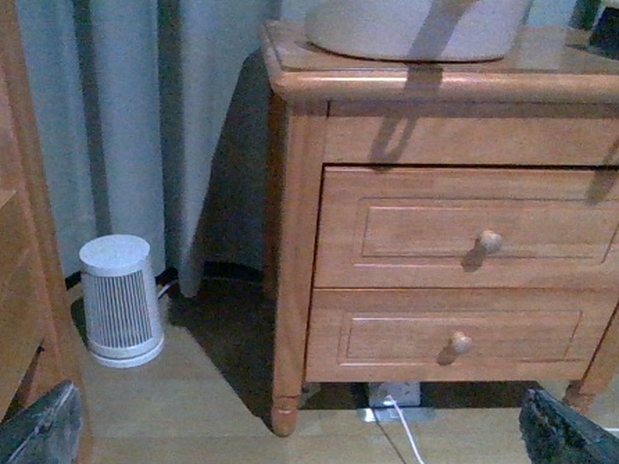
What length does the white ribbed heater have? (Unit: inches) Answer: approx. 8.4 inches
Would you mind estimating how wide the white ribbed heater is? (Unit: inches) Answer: approx. 4.5 inches
